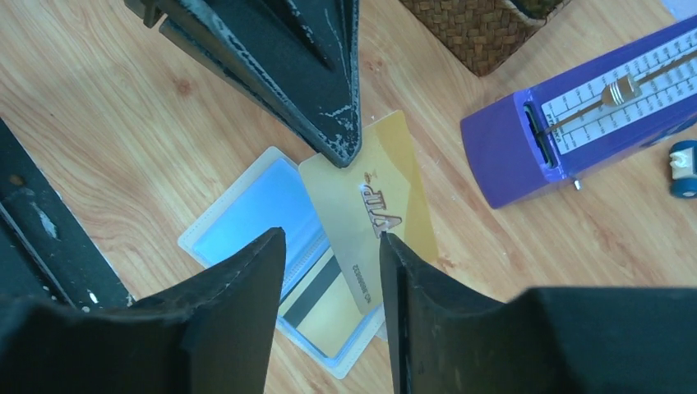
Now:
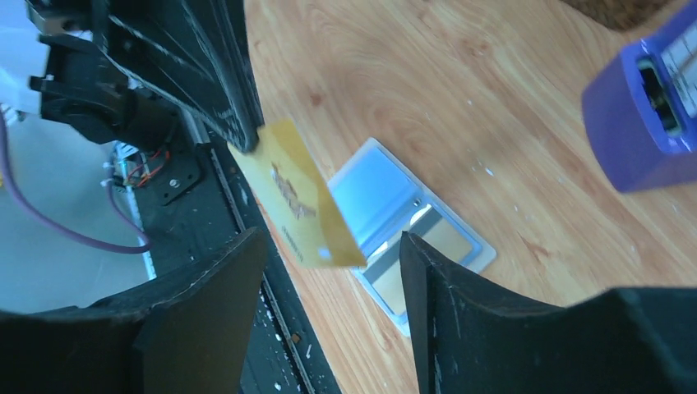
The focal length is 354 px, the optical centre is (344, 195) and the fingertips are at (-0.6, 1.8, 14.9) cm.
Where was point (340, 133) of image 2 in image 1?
[225, 137]
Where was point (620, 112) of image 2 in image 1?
[509, 145]
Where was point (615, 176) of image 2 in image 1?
[491, 195]
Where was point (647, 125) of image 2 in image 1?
[536, 158]
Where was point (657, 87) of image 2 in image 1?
[535, 129]
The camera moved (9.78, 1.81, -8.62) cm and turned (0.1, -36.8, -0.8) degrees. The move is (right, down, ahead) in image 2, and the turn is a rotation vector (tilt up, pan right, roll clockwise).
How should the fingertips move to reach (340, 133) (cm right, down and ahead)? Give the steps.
In image 1: (225, 137)
Lens distortion: small
With the camera's turn undone = (225, 137) rotated by (-0.1, 36.8, 0.8) degrees = (461, 138)
Parallax in x = 461 - 340 = 121 px
Pixels from centre = 461 - 344 = 117 px
Depth = (focal length · move right - pixels from centre · move ahead) / parallax = (354 · 9.78 - 117 · (-8.62)) / 121 = (3462.12 - (-1008.54)) / 121 = 4470.66 / 121 = 36.9 cm
Right of the camera = (x - centre x) · depth / focal length = (340 - 344) · 36.9 / 354 = -0.4 cm
Down from the camera = (y - centre y) · depth / focal length = (133 - 195) · 36.9 / 354 = -6.5 cm
From the fingertips = (right, down, depth) - fingertips = (-0.4, -6.5, 36.9) - (-0.6, 1.8, 14.9) = (0.2, -8.3, 22.0) cm
Between the fingers? no
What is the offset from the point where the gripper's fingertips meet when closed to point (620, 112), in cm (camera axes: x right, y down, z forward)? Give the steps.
In image 1: (509, 145)
Lens distortion: small
With the camera's turn undone = (509, 145) rotated by (-0.1, 36.8, 0.8) degrees = (1006, 107)
Parallax in x = 1006 - 620 = 386 px
Pixels from centre = 1006 - 344 = 662 px
Depth = (focal length · move right - pixels from centre · move ahead) / parallax = (354 · 9.78 - 662 · (-8.62)) / 386 = (3462.12 - (-5706.44)) / 386 = 9168.56 / 386 = 23.8 cm
Right of the camera ≈ 18.8 cm
Down from the camera ≈ -5.6 cm
From the fingertips = (right, down, depth) - fingertips = (18.8, -5.6, 23.8) - (-0.6, 1.8, 14.9) = (19.4, -7.4, 8.9) cm
Between the fingers? no
